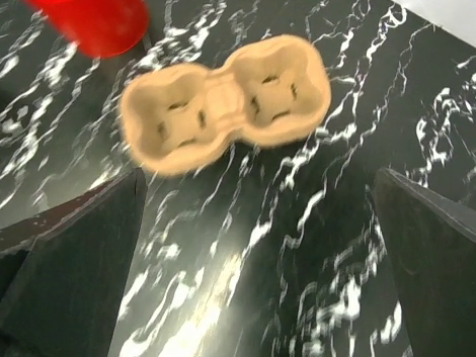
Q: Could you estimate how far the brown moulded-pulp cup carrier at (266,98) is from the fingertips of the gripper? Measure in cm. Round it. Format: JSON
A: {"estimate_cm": 31}
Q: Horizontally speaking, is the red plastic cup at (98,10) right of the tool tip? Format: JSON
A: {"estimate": false}
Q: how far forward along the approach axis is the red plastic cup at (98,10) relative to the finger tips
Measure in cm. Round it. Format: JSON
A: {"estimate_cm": 27}
